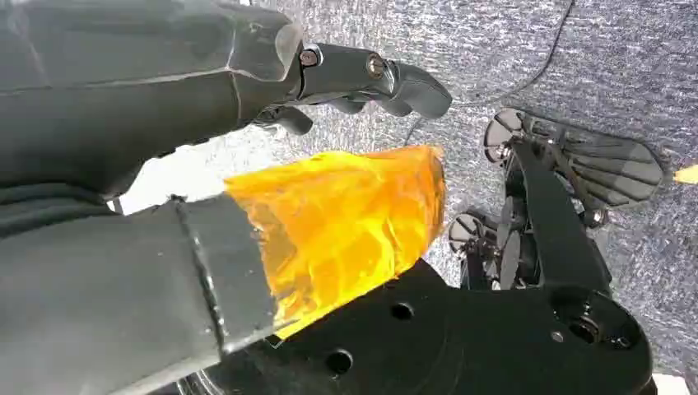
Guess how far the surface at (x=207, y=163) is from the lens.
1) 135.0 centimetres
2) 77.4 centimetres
1)
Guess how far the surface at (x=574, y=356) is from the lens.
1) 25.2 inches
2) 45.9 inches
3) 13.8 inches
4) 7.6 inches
4)
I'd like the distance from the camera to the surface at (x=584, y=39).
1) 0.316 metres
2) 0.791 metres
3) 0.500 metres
3)
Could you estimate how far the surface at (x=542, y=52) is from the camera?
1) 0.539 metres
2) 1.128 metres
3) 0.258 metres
1)
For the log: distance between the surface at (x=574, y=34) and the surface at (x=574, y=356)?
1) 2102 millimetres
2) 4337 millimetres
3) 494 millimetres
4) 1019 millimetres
3)
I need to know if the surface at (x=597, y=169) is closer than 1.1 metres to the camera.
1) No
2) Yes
2)
